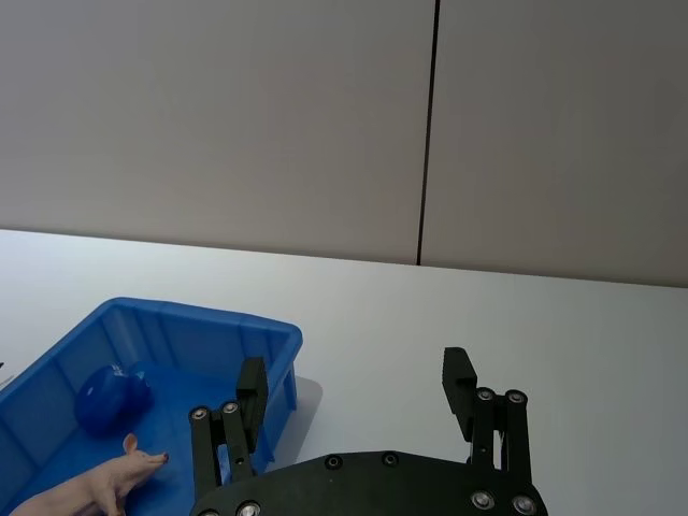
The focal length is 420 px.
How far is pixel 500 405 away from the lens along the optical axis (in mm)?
148

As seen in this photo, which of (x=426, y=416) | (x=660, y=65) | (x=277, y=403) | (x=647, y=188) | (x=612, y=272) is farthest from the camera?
(x=612, y=272)

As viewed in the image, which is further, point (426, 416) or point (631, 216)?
point (631, 216)

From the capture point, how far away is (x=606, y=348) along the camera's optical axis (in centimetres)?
39.0

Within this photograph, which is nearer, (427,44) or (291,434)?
(291,434)

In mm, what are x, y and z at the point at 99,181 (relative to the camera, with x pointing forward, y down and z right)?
(555, -102, -321)

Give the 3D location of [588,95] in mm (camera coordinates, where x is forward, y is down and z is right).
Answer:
(385, -150, 226)

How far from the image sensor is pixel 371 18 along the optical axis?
1.286ft

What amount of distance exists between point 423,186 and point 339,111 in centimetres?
12.3

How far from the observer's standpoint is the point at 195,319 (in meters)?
0.34

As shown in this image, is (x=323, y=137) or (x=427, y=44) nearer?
(x=427, y=44)

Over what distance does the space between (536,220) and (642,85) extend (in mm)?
153

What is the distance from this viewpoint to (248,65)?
438 millimetres

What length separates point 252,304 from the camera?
1.519 ft

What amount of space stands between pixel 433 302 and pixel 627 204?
8.69 inches

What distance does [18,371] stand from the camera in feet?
1.29

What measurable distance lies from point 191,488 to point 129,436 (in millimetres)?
57

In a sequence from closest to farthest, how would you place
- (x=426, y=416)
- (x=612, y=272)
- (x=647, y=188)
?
(x=426, y=416)
(x=647, y=188)
(x=612, y=272)

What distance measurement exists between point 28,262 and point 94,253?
0.08 m

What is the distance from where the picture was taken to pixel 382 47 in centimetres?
40.3

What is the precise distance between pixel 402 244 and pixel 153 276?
305 millimetres

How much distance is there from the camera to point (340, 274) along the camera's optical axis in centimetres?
50.5

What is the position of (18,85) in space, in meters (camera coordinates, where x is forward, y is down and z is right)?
(0.502, -0.207, -0.387)
